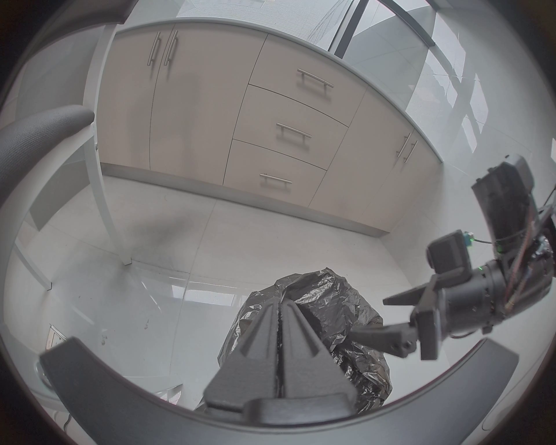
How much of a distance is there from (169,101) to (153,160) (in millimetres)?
271

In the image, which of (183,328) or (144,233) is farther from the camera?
(144,233)

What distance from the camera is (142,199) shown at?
21.93 inches

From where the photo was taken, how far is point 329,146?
0.604m

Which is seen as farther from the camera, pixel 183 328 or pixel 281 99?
pixel 281 99

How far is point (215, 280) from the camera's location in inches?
17.23

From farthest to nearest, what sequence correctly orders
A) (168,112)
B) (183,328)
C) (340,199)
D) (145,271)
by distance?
(340,199) → (168,112) → (145,271) → (183,328)

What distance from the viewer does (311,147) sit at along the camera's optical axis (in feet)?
1.972

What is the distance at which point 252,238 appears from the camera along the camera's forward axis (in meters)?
0.645

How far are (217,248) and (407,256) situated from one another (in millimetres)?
1215

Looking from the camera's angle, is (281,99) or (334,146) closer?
(281,99)

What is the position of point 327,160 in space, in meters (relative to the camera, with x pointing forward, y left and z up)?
(0.646, -0.231, 0.291)

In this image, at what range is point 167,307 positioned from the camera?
1.030 feet

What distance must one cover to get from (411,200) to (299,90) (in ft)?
3.350

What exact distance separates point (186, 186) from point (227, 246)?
0.415 m

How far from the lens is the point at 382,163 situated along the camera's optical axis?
26.24 inches

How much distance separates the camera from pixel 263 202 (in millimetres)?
813

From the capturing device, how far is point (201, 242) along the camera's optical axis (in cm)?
52.6

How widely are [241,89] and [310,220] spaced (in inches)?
30.41

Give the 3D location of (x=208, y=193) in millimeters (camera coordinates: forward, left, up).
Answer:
(740, 361, 159)

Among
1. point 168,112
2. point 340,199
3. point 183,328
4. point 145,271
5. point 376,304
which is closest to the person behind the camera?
point 183,328

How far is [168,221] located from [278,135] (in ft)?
1.876

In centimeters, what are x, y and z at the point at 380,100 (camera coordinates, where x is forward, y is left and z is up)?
(46.5, -45.8, 54.9)
